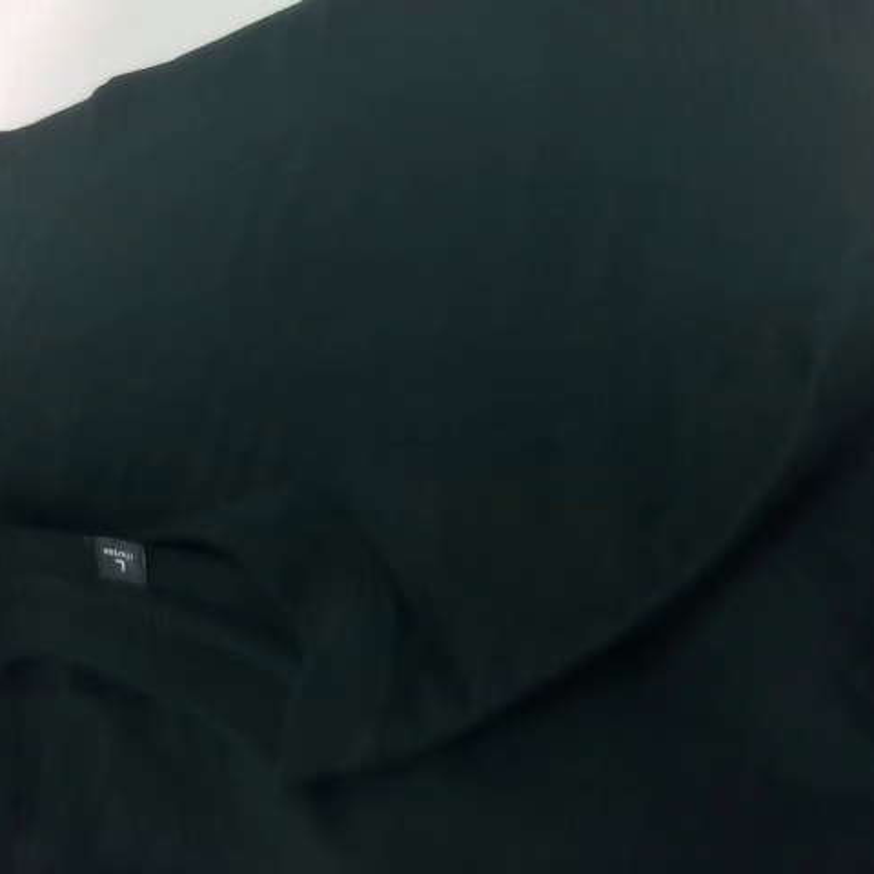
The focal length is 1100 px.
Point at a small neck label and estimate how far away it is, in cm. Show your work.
Location: (117, 556)
Endpoints: (97, 560), (144, 560)
Size in pixels = 144 - 97 = 47 px
True size ≈ 1.5 cm
Distance = focal length × true size / size in pixels = 1100 × 1.5 / 47 = 35.1 cm
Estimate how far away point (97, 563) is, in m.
0.39
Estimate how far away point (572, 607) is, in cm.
27.7
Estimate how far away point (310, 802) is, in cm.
28.6
